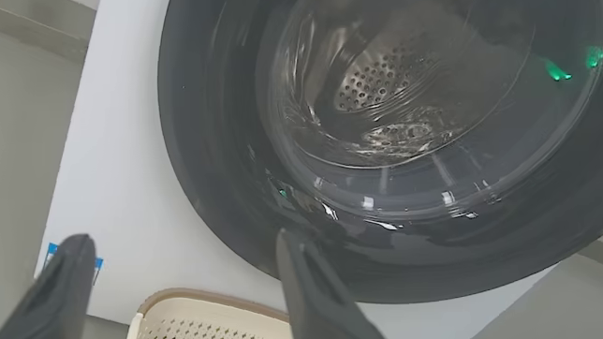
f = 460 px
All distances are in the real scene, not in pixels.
how far apart the point at (404, 331) and the point at (395, 299)
Use a full sentence. Answer: Taking depth into account, the point at (404, 331) and the point at (395, 299) are 14.1 cm apart.
How far away from the viewer does the point at (395, 299) sit? Use a full sentence. Answer: Along the camera's viewing axis, the point at (395, 299) is 54.4 cm out.
Along the viewing direction, how far away is the point at (213, 135)? Use a full sentence. Answer: The z-distance from the camera to the point at (213, 135) is 41.0 cm.
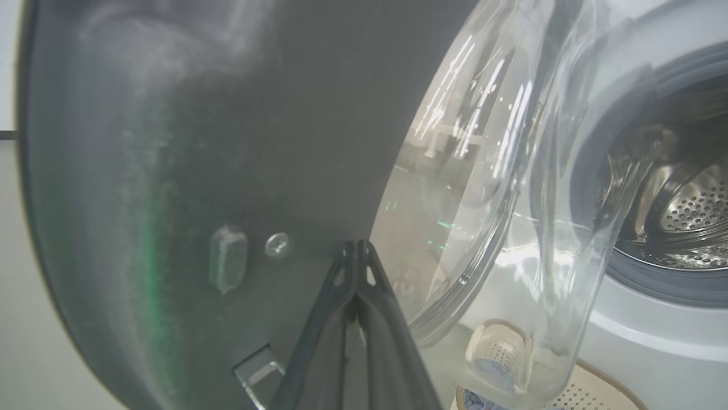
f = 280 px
how far apart the point at (641, 374) and the point at (649, 355)
Use a full sentence. Answer: Taking depth into account, the point at (641, 374) and the point at (649, 355) are 4.4 cm apart.
How far away from the viewer does the point at (641, 374) sit? Use a full sentence. Answer: Along the camera's viewing axis, the point at (641, 374) is 41.9 cm out.
Along the viewing direction, how far away is the point at (660, 323)? Use a full sentence. Answer: The z-distance from the camera to the point at (660, 323) is 39.2 cm.
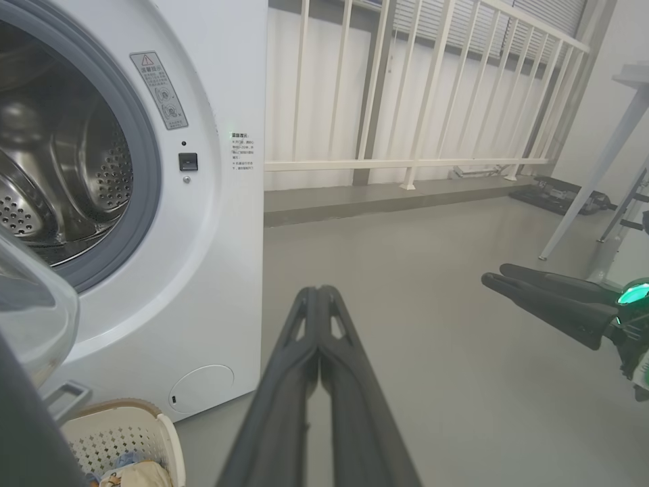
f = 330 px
how far apart the point at (138, 431) and the point at (359, 28)
Use a full sentence. Answer: Taking depth into account, the point at (138, 431) and the point at (359, 28) are 145.2 cm apart.
How far away from the viewer does the point at (401, 217) sit? Use a full sentence. Answer: Along the camera's viewing axis, the point at (401, 217) is 160.2 cm out.
Along the viewing direction, how far away is the point at (128, 297)? Use a full sentence. Answer: The z-distance from the camera to the point at (128, 297) is 43.9 cm.
